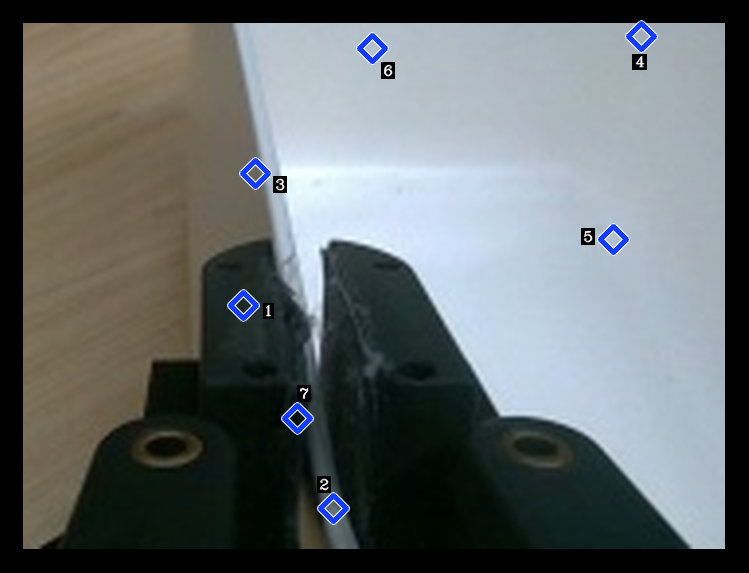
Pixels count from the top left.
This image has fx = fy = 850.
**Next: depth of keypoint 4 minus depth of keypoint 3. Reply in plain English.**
It's 7.2 inches farther away.

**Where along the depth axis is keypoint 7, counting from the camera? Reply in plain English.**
It's roughly 3.4 inches from the lens.

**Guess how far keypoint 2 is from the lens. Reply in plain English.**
Maybe 3.3 inches.

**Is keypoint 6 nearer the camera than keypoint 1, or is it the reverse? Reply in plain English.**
It's keypoint 1.

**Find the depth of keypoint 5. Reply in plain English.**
Roughly 12.6 inches.

